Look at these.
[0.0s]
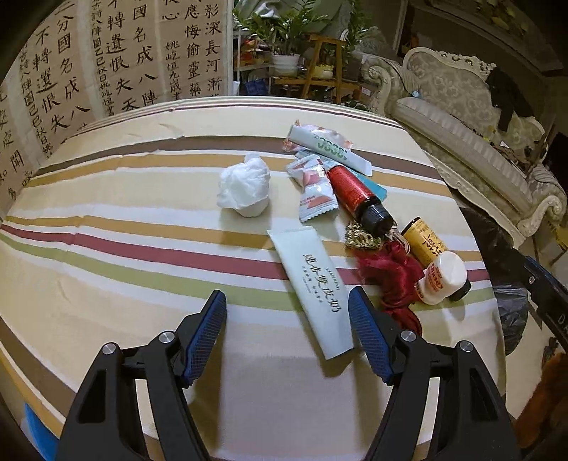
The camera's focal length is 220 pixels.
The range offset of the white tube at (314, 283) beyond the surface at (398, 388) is 78 mm.
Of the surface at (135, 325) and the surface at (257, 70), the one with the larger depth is the surface at (257, 70).
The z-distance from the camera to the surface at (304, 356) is 105 mm.
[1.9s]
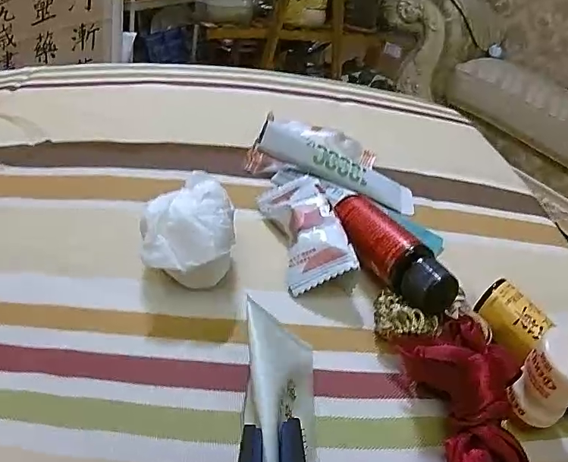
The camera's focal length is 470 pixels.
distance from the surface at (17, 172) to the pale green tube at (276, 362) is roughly 203 mm
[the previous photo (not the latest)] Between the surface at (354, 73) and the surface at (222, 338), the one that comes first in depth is the surface at (222, 338).
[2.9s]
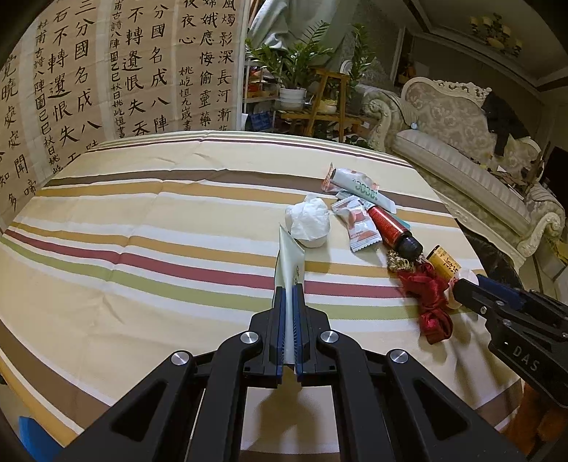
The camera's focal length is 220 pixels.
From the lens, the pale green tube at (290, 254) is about 133 mm away.
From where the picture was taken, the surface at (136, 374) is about 96 mm away.
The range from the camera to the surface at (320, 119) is 1176 mm.
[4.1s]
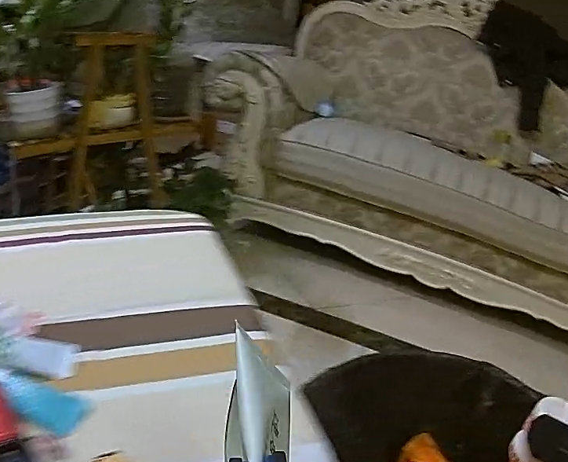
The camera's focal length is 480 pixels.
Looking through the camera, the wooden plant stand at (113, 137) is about 1245 mm away.
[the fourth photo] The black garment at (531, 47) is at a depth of 1830 mm.
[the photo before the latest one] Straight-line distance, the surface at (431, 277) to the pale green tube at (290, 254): 118 mm.
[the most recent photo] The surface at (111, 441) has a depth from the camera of 193 mm.
